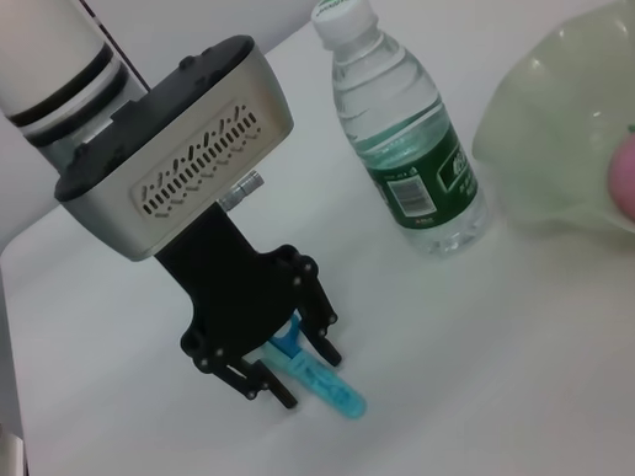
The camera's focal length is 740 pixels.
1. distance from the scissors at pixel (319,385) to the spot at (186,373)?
around 122 mm
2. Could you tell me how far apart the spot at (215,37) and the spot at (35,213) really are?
around 284 mm
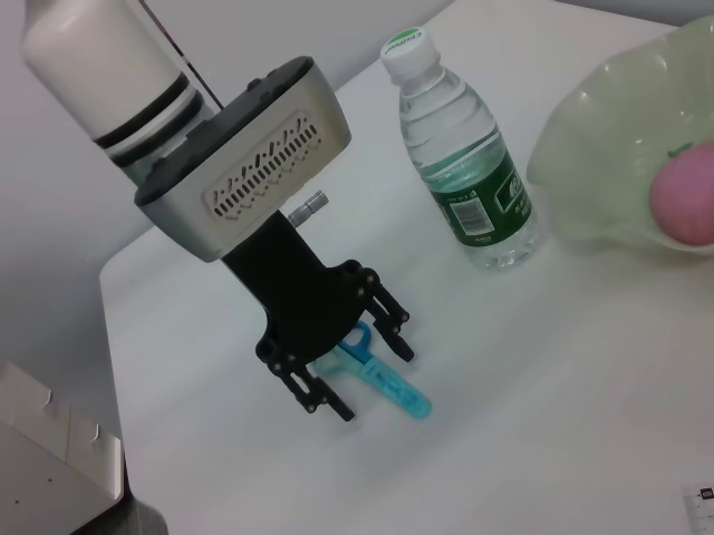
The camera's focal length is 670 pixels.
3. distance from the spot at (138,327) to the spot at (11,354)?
around 269 mm
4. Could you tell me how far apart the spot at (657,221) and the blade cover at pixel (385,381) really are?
around 200 mm
